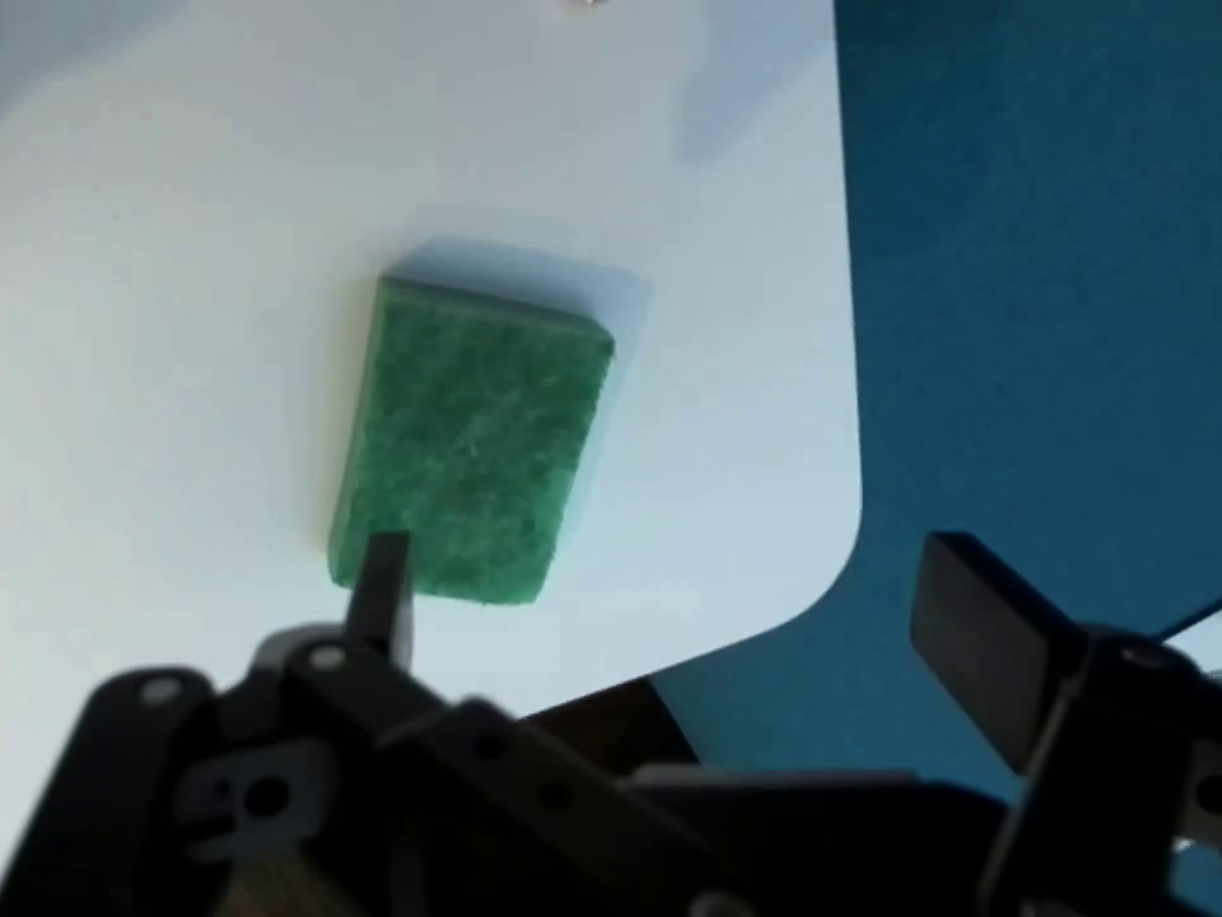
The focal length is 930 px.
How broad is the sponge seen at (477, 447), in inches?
around 2.4 inches

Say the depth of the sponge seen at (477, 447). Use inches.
around 9.7 inches

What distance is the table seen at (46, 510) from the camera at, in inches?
around 9.9 inches

